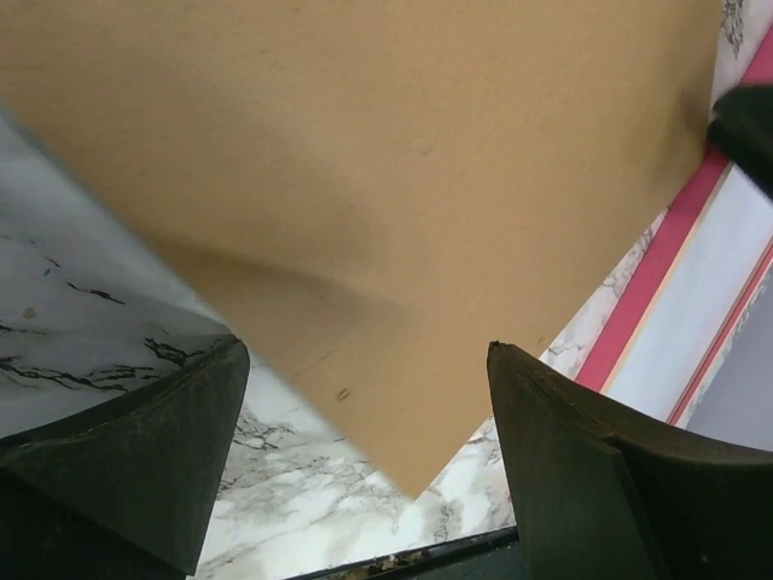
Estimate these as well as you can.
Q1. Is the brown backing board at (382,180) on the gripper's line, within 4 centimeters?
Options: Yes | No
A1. Yes

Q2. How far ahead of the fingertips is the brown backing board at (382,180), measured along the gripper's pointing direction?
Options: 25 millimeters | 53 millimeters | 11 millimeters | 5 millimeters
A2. 53 millimeters

